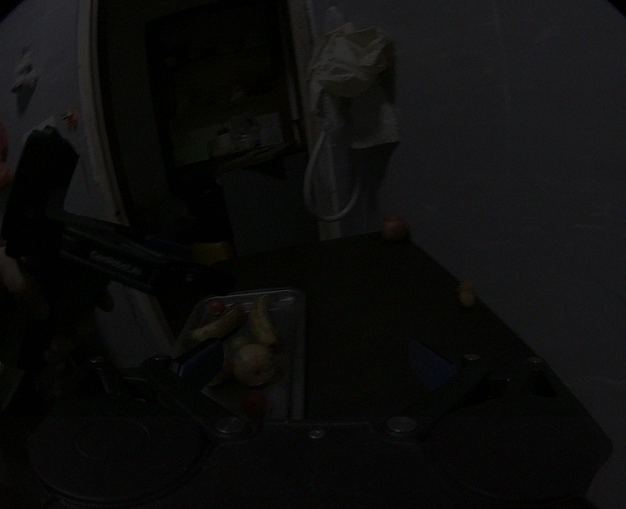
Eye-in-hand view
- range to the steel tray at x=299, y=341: 40 cm
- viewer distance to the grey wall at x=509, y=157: 31 cm
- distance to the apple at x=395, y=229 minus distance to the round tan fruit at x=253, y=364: 31 cm
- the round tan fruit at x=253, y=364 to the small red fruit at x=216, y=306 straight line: 19 cm
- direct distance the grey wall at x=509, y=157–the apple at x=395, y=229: 35 cm
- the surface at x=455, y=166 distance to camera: 44 cm
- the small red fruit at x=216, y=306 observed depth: 49 cm
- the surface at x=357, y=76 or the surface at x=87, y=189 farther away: the surface at x=87, y=189
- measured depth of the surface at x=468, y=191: 43 cm
